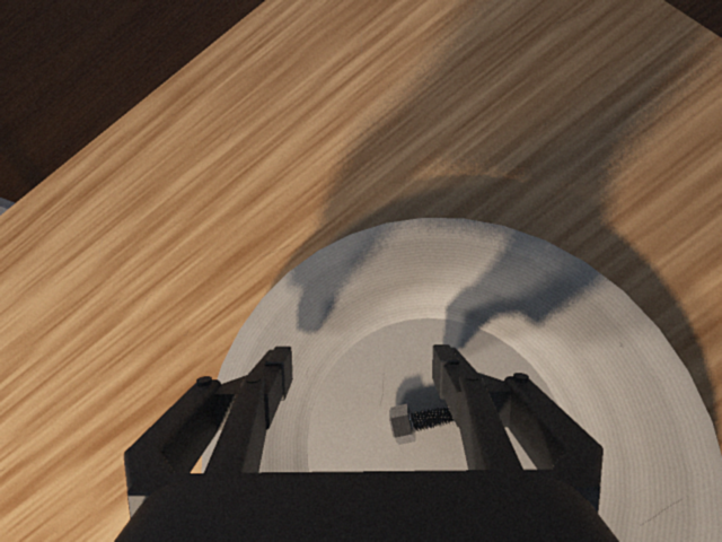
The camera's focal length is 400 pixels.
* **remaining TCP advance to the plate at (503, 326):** 1 cm
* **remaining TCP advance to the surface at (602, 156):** 3 cm
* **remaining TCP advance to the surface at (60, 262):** 8 cm
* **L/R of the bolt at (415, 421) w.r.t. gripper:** right
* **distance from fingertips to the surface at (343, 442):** 4 cm
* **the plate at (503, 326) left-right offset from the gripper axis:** 6 cm right
